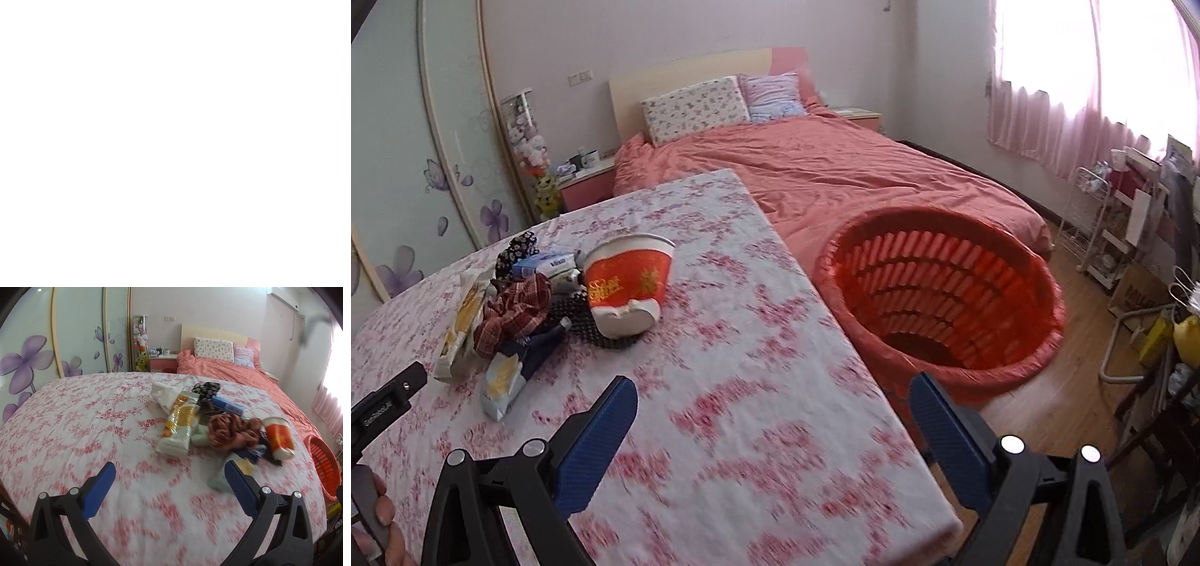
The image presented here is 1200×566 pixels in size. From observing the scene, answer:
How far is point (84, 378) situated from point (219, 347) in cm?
196.4

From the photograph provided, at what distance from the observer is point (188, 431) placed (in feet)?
0.658

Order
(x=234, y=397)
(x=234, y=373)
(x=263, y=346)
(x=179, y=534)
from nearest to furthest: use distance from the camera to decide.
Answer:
(x=179, y=534), (x=234, y=397), (x=234, y=373), (x=263, y=346)

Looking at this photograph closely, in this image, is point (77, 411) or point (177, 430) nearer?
point (177, 430)

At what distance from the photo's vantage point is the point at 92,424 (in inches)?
9.93

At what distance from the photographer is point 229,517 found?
0.436 feet

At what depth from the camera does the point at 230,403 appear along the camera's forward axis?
24.5 centimetres

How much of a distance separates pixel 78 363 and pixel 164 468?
4.019ft

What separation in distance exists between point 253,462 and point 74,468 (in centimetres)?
28.7

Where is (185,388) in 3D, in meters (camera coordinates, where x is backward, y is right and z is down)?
(-0.386, 0.046, -0.117)

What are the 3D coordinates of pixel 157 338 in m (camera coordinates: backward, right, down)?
(-1.829, -0.221, -1.482)

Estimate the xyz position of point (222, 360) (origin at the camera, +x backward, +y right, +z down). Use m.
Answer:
(-1.730, 0.801, -1.025)

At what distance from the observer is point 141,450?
0.692 ft

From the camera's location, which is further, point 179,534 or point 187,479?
point 187,479

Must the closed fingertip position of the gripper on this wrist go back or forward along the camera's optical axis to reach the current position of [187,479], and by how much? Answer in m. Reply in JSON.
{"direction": "forward", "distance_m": 0.047}

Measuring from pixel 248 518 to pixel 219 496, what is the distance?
0.059 m

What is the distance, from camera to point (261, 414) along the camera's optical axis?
31.3 cm

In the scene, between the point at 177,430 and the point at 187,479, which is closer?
the point at 187,479

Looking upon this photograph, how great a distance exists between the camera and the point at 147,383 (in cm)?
40.5

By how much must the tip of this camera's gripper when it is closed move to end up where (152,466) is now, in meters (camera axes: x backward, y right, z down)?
(-0.060, -0.026, 0.024)

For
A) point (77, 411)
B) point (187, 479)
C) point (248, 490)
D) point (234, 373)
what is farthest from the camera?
point (234, 373)

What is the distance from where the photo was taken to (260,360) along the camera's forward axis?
189.9 cm

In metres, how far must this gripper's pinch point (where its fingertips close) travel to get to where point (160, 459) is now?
0.074

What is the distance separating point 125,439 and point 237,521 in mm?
224

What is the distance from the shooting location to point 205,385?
281 millimetres

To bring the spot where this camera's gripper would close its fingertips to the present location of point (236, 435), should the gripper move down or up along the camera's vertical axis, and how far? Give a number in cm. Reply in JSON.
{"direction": "up", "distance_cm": 2.3}

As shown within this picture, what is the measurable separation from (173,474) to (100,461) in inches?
4.67
